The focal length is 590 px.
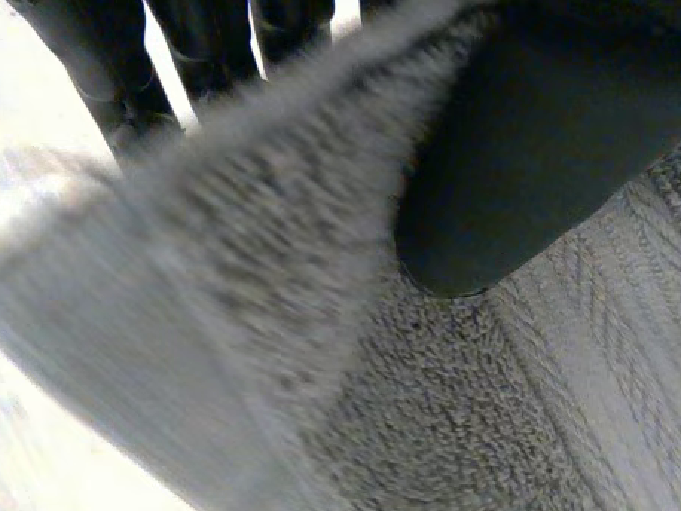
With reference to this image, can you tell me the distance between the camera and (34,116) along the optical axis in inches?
25.45

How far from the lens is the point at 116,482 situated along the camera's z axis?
2.129 feet

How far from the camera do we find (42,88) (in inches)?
25.56

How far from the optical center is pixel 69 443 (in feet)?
2.102

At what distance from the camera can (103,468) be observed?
2.121 ft
